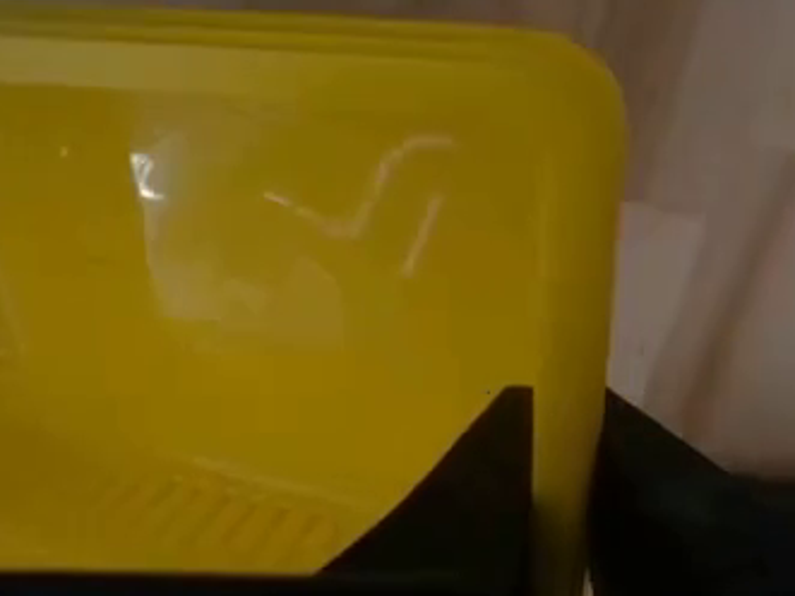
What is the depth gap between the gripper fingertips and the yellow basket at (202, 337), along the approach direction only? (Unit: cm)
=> ~8.6 centimeters
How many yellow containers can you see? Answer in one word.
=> One
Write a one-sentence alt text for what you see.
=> A dim close-up of a yellow plastic container with a rounded corner, with dark shapes along the bottom of the view.
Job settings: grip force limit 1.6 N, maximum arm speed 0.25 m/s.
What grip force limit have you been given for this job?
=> 1.6 N
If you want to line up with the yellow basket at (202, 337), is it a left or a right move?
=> left
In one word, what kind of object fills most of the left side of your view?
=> Container
